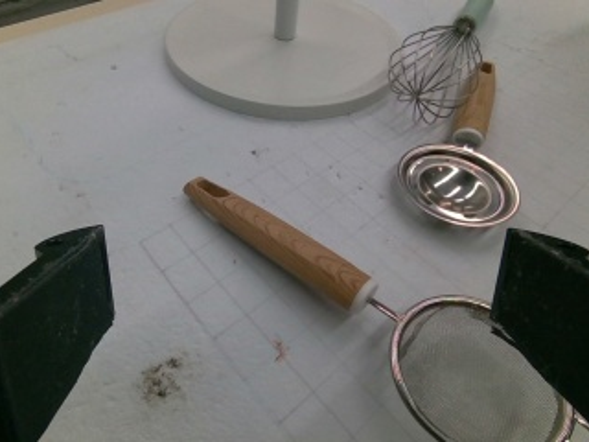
Query: To slide the whisk away from the handle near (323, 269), which way should I push it, left or right, from the camera's view?
Result: right
Query: Which of the strainer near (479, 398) or the whisk could a straight wire from the camera reach using the shorter length?
Result: the strainer
Query: If the handle is towed to the left on screen, is it being pulled toward the whisk?
Result: no
Query: Hooking the strainer and towing it leftward across the picture would take it which way, toward the centre or away from the centre?
Result: toward the centre
Query: Want the strainer farther from the image centre? Push it from which side, right or left?
Result: left
